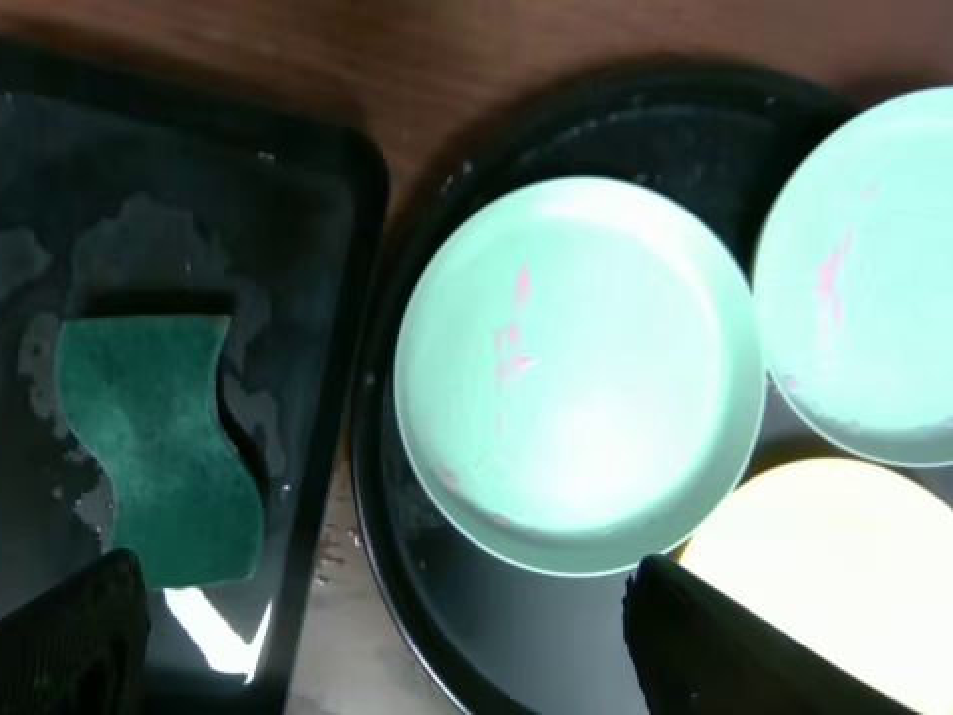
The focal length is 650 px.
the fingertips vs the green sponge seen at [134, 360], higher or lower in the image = Lower.
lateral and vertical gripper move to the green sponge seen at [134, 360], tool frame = Left: 4.0 inches, down: 1.7 inches.
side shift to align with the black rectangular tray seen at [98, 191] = Left: 5.1 inches.
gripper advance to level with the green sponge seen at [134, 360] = 6.4 inches.
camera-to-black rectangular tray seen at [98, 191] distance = 11.3 inches.
